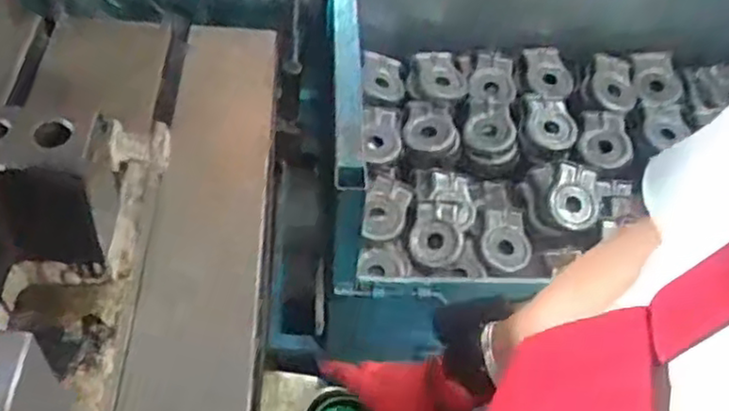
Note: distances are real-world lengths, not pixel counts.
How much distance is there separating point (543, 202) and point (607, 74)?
0.898ft

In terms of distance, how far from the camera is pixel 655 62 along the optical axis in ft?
4.258

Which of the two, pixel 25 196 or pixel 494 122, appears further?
pixel 494 122

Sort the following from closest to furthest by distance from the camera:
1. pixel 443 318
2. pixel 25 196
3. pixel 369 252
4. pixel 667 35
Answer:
1. pixel 25 196
2. pixel 443 318
3. pixel 369 252
4. pixel 667 35

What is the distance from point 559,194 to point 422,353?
353 millimetres

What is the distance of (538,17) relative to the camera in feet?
4.334

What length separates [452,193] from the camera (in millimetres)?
1273

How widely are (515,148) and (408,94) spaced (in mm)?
222

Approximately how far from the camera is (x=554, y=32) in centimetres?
133.5

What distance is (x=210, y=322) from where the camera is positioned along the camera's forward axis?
2.583ft

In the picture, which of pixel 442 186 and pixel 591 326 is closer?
pixel 591 326

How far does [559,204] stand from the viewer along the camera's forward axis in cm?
120.7

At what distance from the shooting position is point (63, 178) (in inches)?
19.38

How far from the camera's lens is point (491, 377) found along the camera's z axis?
0.540 meters

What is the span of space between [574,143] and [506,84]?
171 mm

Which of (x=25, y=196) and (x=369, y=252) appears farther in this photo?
(x=369, y=252)

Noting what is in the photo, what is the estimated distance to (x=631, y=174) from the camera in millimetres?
1214

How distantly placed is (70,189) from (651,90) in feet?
3.540

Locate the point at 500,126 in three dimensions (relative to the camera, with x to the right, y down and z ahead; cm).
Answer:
(23.8, -13.7, 125.9)

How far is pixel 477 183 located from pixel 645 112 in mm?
320

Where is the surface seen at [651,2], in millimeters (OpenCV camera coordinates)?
(515, -364, 1294)

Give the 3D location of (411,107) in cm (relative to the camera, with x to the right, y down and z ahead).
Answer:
(8.5, -17.8, 131.6)

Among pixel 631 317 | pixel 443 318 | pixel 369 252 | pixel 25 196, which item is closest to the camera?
pixel 631 317
